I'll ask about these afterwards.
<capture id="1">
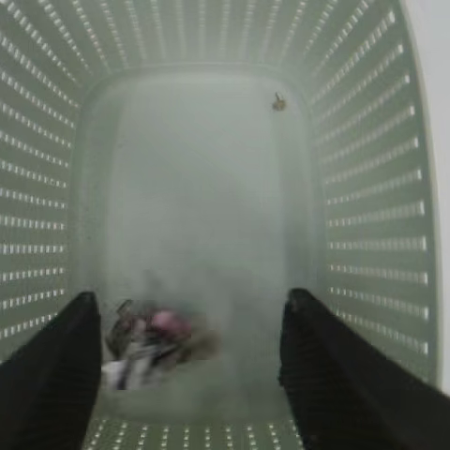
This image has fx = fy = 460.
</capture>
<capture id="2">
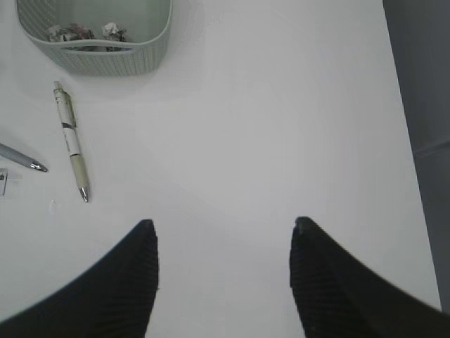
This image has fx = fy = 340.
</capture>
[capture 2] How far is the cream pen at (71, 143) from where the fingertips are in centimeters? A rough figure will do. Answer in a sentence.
The separation between the fingertips and the cream pen at (71, 143) measures 33 cm.
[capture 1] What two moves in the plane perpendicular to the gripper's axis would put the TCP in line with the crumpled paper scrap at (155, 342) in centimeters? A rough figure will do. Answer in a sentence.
For a straight-on approach to the crumpled paper scrap at (155, 342), shift the end effector 1 cm left and 7 cm down.
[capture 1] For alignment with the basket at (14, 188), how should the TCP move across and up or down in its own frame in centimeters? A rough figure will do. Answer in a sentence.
The in-plane displacement between the gripper axis and the basket at (14, 188) amounts to 7 cm left and 0 cm up.
